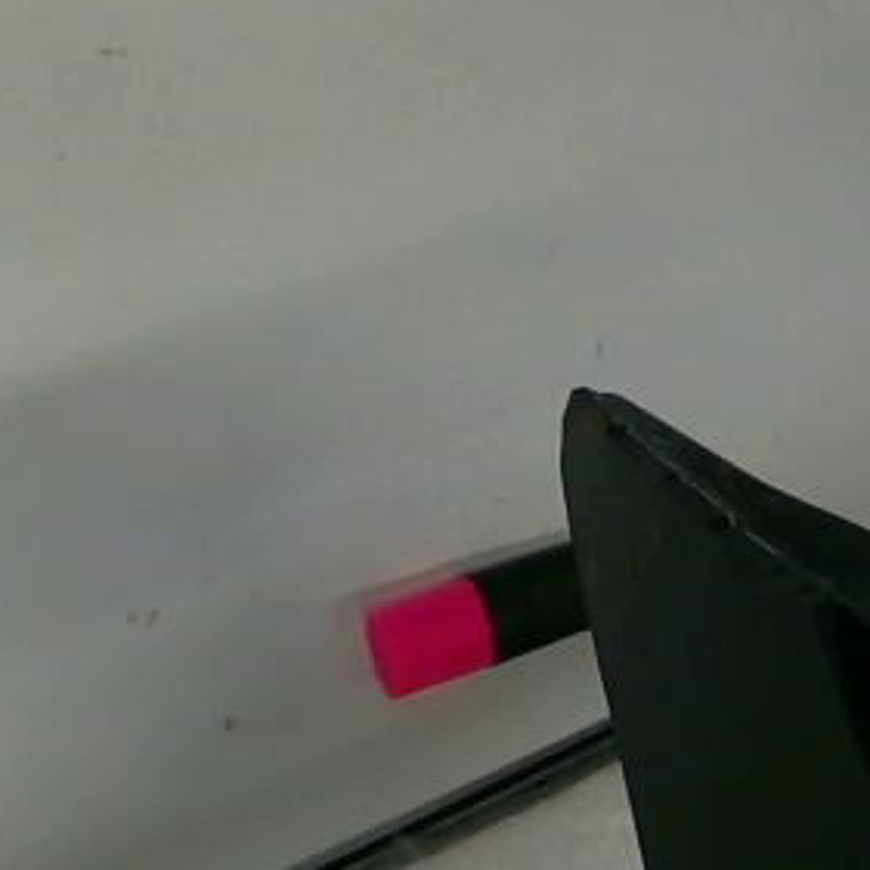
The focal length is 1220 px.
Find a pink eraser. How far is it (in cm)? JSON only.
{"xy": [431, 639], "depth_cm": 34.7}
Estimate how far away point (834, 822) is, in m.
0.078
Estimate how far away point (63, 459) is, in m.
0.337
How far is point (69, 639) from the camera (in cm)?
33.4
